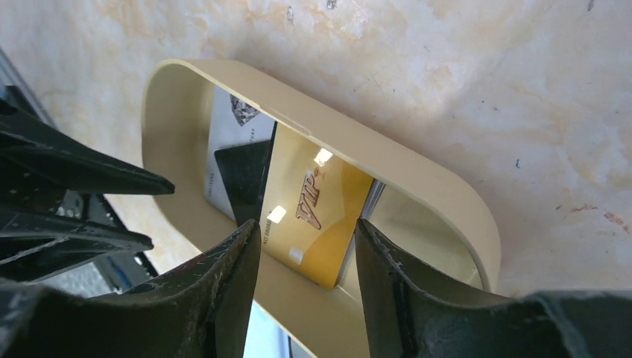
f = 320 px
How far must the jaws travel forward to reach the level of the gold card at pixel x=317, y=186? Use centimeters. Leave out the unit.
1.9
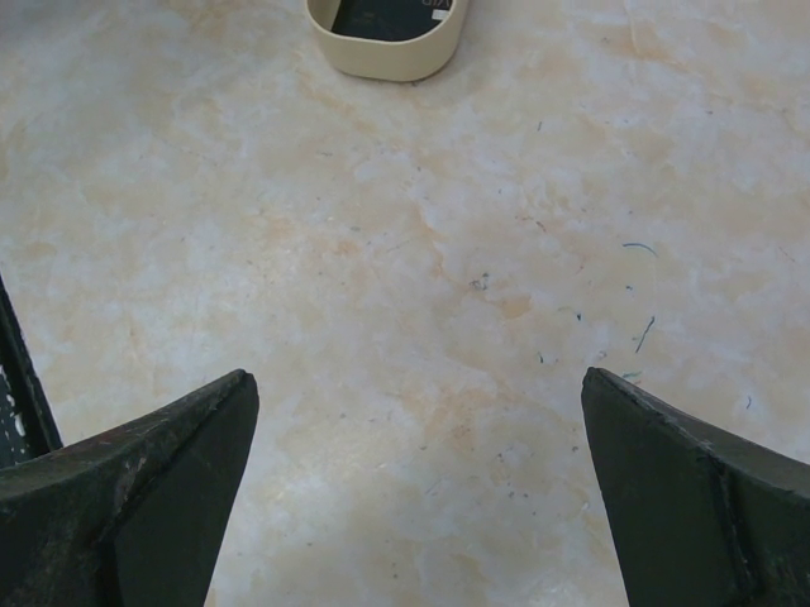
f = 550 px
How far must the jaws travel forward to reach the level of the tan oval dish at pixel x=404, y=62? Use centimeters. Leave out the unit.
27.3
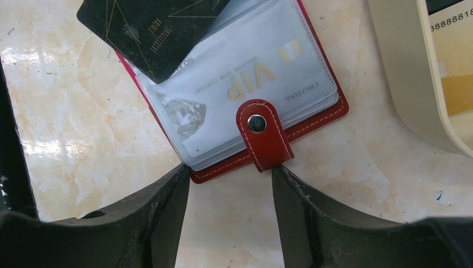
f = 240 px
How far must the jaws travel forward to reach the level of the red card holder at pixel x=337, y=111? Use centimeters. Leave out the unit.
1.7
